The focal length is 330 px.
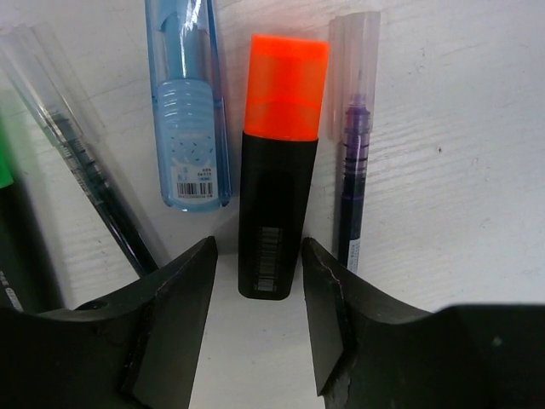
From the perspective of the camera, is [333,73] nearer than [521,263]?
Yes

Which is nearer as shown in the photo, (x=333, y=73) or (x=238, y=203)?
(x=333, y=73)

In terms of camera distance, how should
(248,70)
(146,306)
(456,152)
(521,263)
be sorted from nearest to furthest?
(146,306), (248,70), (456,152), (521,263)

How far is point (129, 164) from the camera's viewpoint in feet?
0.438

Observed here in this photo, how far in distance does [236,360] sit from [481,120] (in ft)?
0.525

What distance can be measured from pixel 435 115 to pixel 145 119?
0.365 feet

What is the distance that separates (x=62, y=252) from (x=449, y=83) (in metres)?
0.176

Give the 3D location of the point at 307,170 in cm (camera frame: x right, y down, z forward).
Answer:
(1.3, -1.4, 12.3)

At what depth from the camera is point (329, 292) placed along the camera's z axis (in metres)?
0.087

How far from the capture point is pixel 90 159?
0.422 ft

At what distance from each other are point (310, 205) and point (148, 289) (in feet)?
0.250

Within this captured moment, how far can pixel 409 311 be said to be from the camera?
0.234 ft

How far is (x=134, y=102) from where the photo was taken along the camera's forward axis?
0.408 ft

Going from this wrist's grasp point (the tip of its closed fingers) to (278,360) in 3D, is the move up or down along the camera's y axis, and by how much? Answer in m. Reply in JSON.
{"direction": "down", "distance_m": 0.064}

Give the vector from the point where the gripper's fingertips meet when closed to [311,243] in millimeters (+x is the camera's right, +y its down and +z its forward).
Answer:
(22, -3, -14)

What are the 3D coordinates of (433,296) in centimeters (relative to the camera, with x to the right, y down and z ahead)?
(7.8, 4.2, 16.1)

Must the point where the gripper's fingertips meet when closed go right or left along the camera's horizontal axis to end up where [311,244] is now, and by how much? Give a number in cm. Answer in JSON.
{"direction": "right", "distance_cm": 2.2}

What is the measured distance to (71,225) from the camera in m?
0.144

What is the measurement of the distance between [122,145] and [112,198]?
2.2 cm

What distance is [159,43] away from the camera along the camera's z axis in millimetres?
108

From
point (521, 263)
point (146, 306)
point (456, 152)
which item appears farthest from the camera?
point (521, 263)

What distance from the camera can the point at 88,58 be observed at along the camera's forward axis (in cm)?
11.8

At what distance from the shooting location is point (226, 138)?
0.124 m

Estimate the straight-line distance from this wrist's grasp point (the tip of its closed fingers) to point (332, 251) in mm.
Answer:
33

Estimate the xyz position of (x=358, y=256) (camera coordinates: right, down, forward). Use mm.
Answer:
(38, 21, 147)

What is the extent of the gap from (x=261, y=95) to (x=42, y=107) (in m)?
0.084
